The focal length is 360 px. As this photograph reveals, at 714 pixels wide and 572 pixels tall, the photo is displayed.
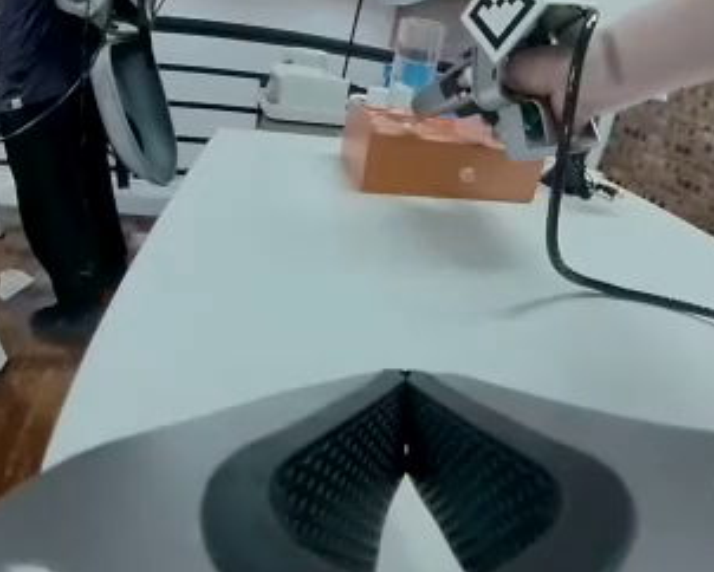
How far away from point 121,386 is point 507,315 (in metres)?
0.218

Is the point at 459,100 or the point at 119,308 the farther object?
the point at 459,100

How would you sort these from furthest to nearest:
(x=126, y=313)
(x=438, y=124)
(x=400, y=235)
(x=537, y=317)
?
1. (x=438, y=124)
2. (x=400, y=235)
3. (x=537, y=317)
4. (x=126, y=313)

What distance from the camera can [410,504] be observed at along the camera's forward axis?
0.429 ft

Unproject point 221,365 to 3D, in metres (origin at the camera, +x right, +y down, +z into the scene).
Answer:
(-0.064, 0.038, 0.169)

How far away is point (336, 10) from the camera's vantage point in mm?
4285

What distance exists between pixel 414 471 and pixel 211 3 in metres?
5.774

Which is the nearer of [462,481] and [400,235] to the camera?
[462,481]

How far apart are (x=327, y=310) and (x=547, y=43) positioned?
27.0 centimetres

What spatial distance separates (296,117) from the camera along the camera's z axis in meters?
0.652

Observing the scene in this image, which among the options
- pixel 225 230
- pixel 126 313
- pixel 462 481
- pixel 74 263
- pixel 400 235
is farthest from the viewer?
pixel 74 263

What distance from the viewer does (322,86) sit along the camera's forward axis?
63.0cm

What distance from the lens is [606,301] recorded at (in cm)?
25.5

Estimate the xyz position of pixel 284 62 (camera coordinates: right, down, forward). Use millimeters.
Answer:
(-254, -708, 1003)

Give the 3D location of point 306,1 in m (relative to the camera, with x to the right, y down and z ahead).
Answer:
(-0.862, -4.031, 4.102)

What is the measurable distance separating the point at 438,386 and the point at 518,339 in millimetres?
132

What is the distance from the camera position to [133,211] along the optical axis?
69.90 inches

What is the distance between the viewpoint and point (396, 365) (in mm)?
185

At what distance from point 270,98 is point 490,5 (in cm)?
59.4

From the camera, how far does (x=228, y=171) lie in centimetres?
36.4

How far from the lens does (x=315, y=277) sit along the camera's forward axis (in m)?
0.236

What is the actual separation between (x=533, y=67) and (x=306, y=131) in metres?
0.528

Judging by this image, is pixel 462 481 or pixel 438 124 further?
pixel 438 124
